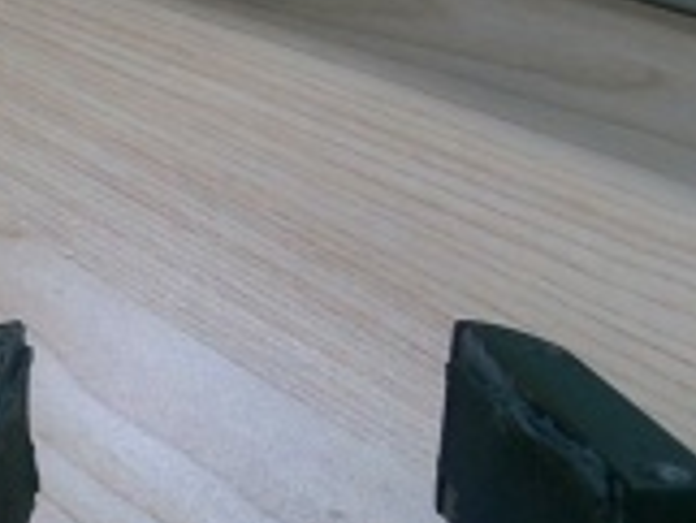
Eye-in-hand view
Question: Let me know the depth of the point at (680, 512).
Answer: The camera is separated from the point at (680, 512) by 2.9 inches.

Question: What's the camera depth reading for the point at (469, 421)?
Answer: Looking through the camera, the point at (469, 421) is about 3.8 inches away.

Question: Distance, the point at (382, 166) to the point at (490, 222)?
Answer: The segment joining the point at (382, 166) and the point at (490, 222) has a length of 0.9 inches.

Question: What is the distance between the camera and the point at (421, 516)?
Answer: Looking through the camera, the point at (421, 516) is about 5.8 inches away.

